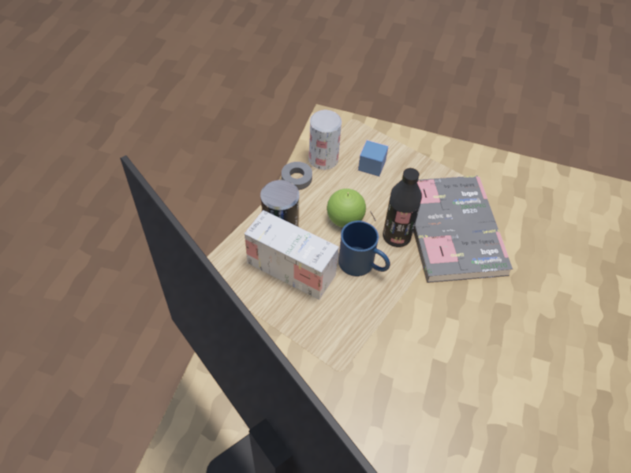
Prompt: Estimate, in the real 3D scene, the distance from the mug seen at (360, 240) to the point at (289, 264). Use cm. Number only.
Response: 17

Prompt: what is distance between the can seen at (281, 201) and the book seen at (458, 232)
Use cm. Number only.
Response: 36

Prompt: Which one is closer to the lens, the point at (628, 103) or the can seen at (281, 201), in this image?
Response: can seen at (281, 201)

